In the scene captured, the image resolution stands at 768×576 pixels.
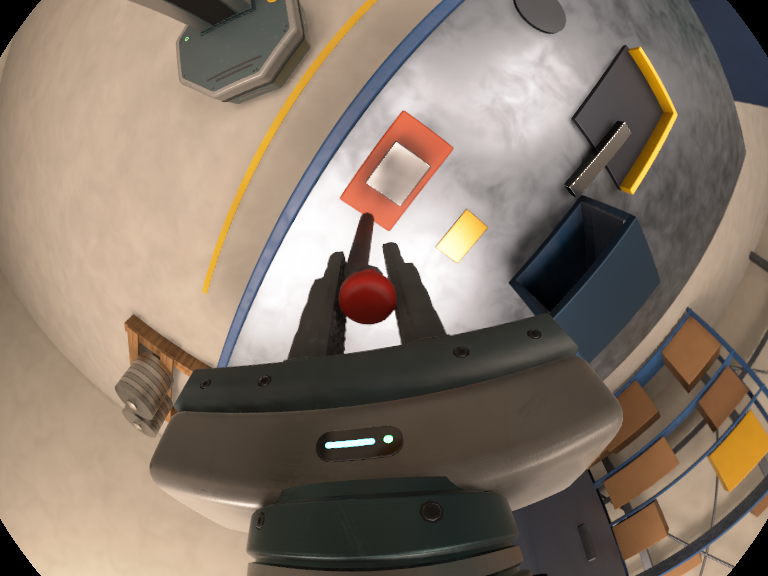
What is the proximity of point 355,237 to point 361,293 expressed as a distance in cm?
11.8

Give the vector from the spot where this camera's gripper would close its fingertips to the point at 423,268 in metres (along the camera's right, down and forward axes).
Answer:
(0.079, -0.012, 0.236)

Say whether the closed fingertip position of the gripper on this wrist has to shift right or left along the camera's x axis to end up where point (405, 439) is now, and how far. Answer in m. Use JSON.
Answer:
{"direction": "right", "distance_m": 0.019}

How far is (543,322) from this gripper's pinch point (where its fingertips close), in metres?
0.150

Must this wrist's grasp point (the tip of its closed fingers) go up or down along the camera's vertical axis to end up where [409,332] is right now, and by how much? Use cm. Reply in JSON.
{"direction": "down", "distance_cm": 3.8}

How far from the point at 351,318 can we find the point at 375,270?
0.029 metres

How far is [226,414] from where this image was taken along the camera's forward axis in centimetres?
6.1

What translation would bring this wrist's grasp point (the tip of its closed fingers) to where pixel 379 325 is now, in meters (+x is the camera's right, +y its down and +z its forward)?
(0.006, 0.090, 0.290)

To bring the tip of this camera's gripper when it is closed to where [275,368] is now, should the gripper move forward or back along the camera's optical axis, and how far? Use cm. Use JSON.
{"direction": "back", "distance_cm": 13.0}

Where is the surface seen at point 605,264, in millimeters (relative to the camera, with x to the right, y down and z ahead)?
(309, -33, 287)

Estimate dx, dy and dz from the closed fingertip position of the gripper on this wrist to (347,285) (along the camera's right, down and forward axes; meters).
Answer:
(-0.001, 0.019, -0.093)

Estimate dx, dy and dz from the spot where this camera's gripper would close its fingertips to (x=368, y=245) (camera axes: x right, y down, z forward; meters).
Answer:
(0.002, -0.013, 0.005)

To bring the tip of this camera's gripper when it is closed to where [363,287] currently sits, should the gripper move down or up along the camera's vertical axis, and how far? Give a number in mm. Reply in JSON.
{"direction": "down", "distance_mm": 20}

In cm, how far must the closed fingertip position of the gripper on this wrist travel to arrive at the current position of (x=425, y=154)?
18.4

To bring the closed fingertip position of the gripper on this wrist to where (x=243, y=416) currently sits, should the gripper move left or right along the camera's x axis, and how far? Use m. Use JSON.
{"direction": "left", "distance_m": 0.024}

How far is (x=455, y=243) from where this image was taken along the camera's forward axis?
0.418 meters

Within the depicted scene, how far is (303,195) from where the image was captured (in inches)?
14.28

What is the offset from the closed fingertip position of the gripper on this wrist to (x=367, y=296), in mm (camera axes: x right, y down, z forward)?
(7, 24, -92)

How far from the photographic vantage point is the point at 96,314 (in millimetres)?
1512
